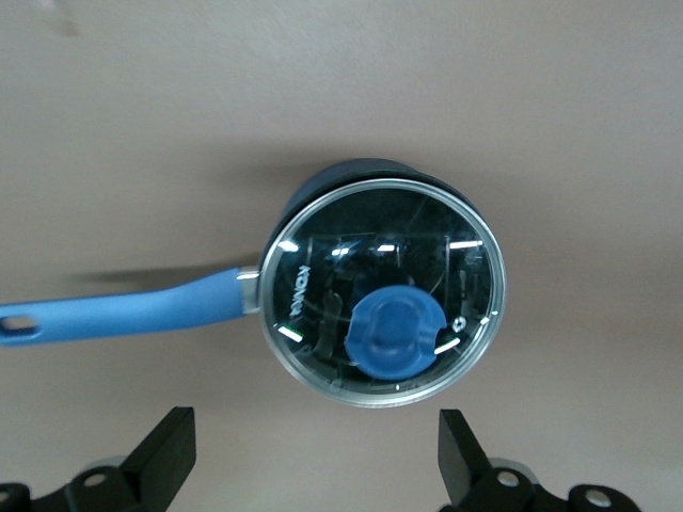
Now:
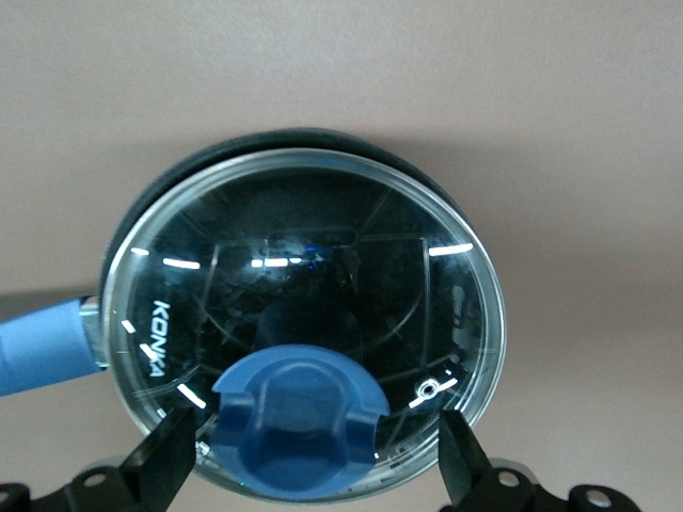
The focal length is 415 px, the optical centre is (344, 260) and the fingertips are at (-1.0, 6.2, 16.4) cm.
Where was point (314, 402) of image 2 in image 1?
[400, 323]
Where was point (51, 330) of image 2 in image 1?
[221, 287]
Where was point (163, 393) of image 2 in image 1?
[296, 325]
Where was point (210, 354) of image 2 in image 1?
[329, 301]
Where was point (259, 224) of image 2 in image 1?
[350, 224]
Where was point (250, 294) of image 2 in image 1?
[346, 268]
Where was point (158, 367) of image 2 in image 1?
[296, 308]
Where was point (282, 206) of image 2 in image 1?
[365, 212]
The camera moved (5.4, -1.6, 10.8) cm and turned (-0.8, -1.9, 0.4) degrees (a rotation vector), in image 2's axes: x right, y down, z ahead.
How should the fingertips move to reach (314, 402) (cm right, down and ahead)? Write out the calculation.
Same point in image 1: (400, 323)
Lens distortion: small
Corrected for the turn = (400, 323) rotated by (0.8, 1.9, -0.4) degrees = (414, 317)
Parallax in x = 414 - 314 = 100 px
Pixels from centre = 414 - 344 = 70 px
Depth = (focal length × move right - pixels from centre × move ahead) / parallax = (415 × 5.4 - 70 × 10.8) / 100 = (2241 - 756) / 100 = 1485 / 100 = 14.8 cm
Right of the camera = (x - centre x) × depth / focal length = (314 - 344) × 14.8 / 415 = -1.1 cm
Down from the camera = (y - centre y) × depth / focal length = (402 - 260) × 14.8 / 415 = 5.1 cm
Offset = (right, down, depth) - fingertips = (-1.1, 5.1, 14.8) - (-1.0, 6.2, 16.4) = (-0.1, -1.1, -1.6) cm
Is that point where the fingertips would close? maybe
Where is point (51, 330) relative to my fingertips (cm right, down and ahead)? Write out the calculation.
Same point in image 1: (221, 287)
Lens distortion: small
Corrected for the turn = (221, 287) rotated by (0.8, 1.9, -0.4) degrees = (236, 282)
Parallax in x = 236 - 51 = 185 px
Pixels from centre = 236 - 344 = -108 px
Depth = (focal length × move right - pixels from centre × move ahead) / parallax = (415 × 5.4 - (-108) × 10.8) / 185 = (2241 - (-1166.4)) / 185 = 3407.4 / 185 = 18.4 cm
Right of the camera ≈ -13.2 cm
Down from the camera ≈ 3.1 cm
Offset = (right, down, depth) - fingertips = (-13.2, 3.1, 18.4) - (-1.0, 6.2, 16.4) = (-12.2, -3.1, 2.0) cm
Is that point where the fingertips would close? no
